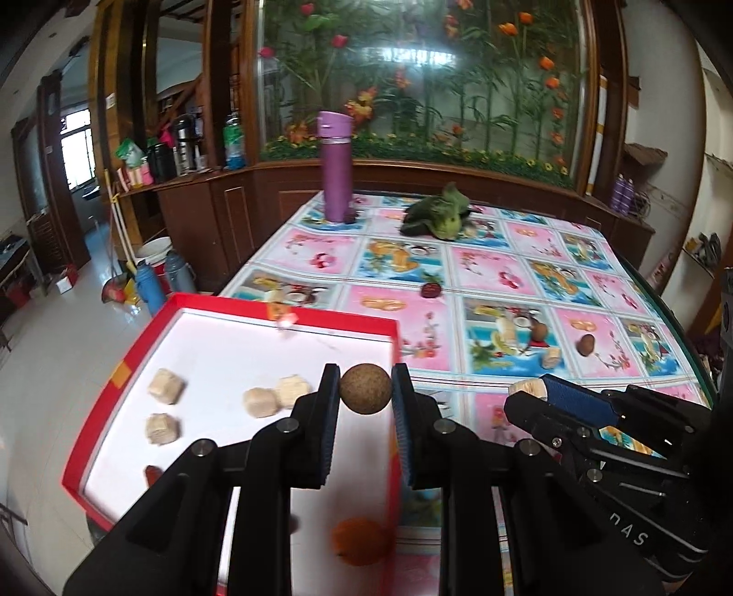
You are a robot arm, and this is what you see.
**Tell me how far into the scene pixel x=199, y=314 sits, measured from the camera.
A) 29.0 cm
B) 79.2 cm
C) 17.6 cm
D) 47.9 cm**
A

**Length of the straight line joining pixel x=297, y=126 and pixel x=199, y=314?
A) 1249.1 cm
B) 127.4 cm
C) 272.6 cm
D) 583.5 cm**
B

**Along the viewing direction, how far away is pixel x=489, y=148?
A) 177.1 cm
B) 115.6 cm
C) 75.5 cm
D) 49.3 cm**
B

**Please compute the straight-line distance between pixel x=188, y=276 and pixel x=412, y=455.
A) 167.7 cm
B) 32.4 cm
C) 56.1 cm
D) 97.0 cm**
A

